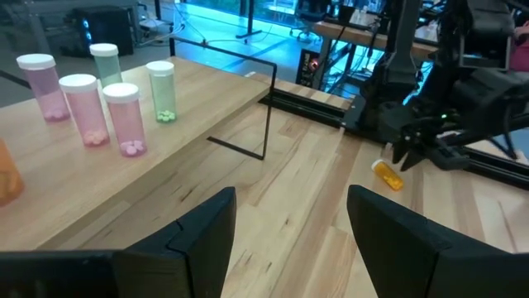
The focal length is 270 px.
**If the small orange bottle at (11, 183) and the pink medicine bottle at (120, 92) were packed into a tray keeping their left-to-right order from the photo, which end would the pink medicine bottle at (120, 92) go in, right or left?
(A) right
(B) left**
(A)

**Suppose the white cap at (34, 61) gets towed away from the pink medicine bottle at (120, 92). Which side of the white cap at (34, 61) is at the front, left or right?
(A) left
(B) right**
(A)

